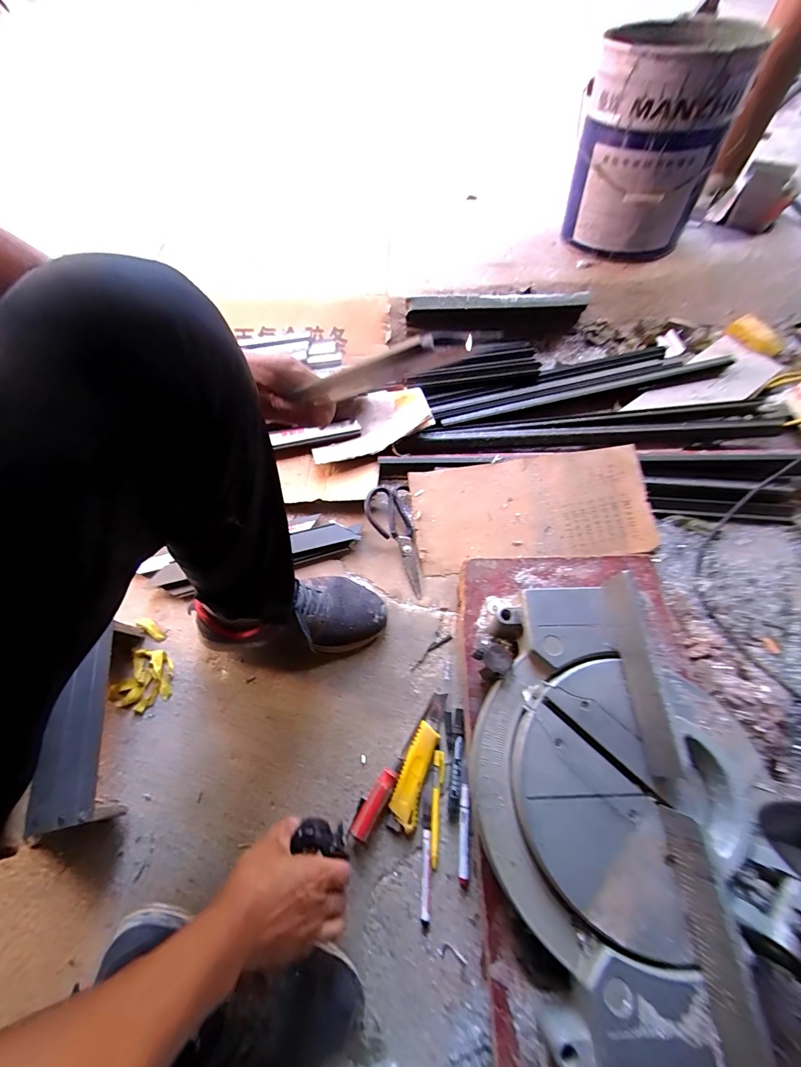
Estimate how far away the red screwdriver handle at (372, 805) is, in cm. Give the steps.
Edge pixels: (391, 769), (353, 841)
Actual span across the line of sight ≈ 10.8 cm
Apparent span = √((391 − 353)² + (841 − 769)²) = 81 px
Focal length ≈ 410 px
Depth = focal length × actual span ÷ apparent span = 410 × 10.8 ÷ 81 = 54.7 cm
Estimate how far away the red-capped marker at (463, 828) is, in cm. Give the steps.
Edge pixels: (465, 767), (464, 889)
Actual span across the line of sight ≈ 15.8 cm
Apparent span = √((465 − 464)² + (889 − 767)²) = 122 px
Depth = focal length × actual span ÷ apparent span = 410 × 15.8 ÷ 122 = 53.1 cm
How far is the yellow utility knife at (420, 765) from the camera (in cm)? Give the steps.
Edge pixels: (436, 693), (398, 832)
Actual span across the line of sight ≈ 19.8 cm
Apparent span = √((436 − 398)² + (832 − 693)²) = 144 px
Depth = focal length × actual span ÷ apparent span = 410 × 19.8 ÷ 144 = 56.4 cm
